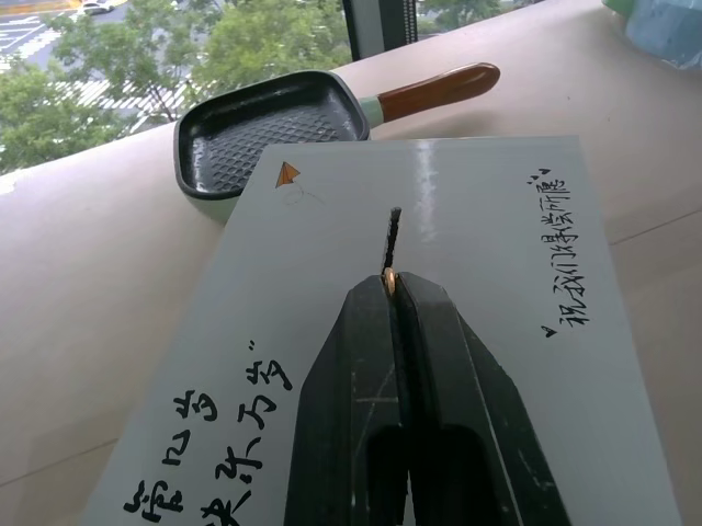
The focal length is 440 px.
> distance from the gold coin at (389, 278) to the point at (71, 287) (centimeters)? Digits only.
37.2
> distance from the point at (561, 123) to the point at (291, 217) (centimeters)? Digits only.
33.2
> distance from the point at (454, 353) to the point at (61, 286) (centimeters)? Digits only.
40.7
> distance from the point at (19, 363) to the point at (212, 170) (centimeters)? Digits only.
22.2
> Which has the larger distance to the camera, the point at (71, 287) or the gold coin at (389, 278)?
point at (71, 287)
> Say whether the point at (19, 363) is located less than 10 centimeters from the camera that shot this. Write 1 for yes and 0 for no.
0
